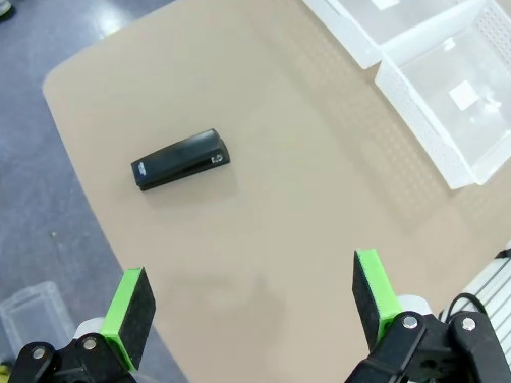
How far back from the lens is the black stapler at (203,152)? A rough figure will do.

0.43 meters

